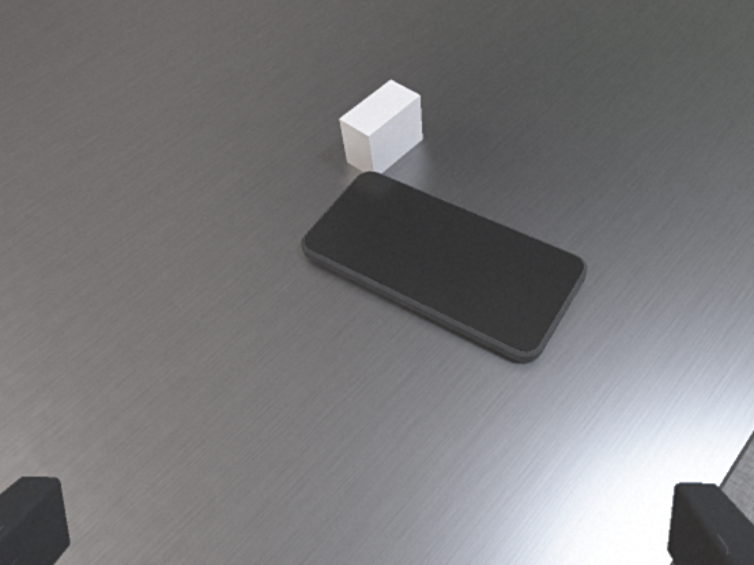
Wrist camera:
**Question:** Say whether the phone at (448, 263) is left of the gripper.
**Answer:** no

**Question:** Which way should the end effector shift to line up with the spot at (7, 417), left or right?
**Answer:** left

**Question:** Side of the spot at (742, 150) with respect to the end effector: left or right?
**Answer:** right

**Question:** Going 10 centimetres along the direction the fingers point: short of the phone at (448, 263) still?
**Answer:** yes

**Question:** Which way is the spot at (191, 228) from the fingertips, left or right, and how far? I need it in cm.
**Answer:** 12.2 centimetres left

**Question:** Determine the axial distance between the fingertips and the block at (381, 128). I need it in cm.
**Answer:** roughly 28.4 centimetres

